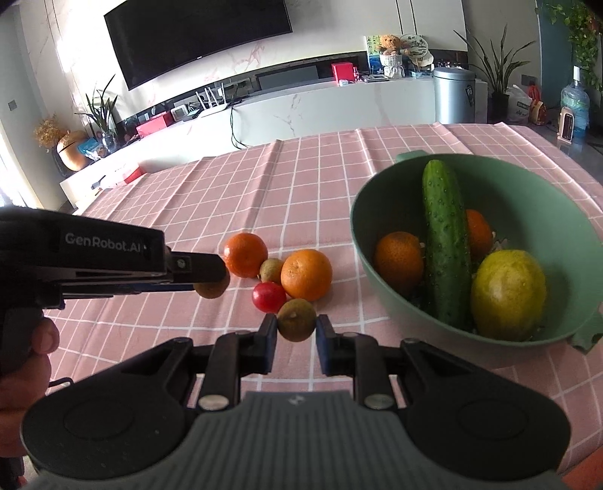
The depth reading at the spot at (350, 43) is one hundred forty-one centimetres.
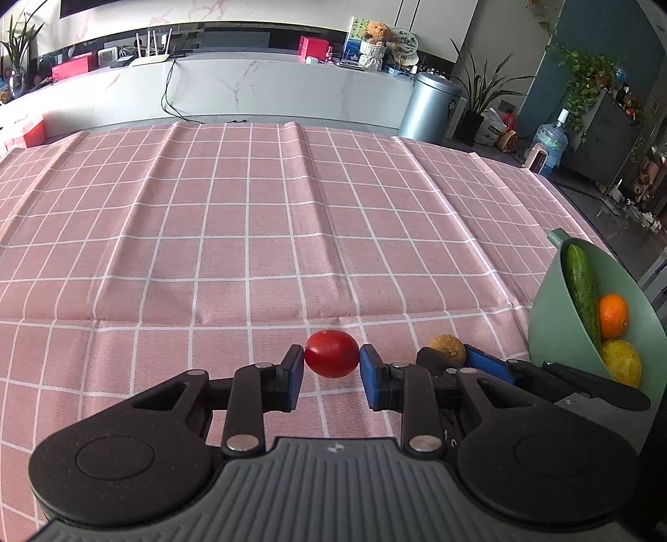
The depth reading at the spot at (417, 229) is thirty-one centimetres.
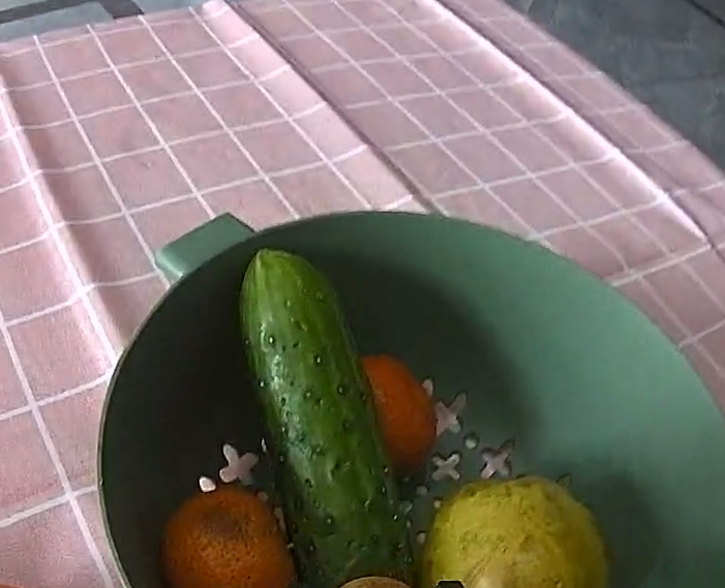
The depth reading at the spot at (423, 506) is twenty-eight centimetres.
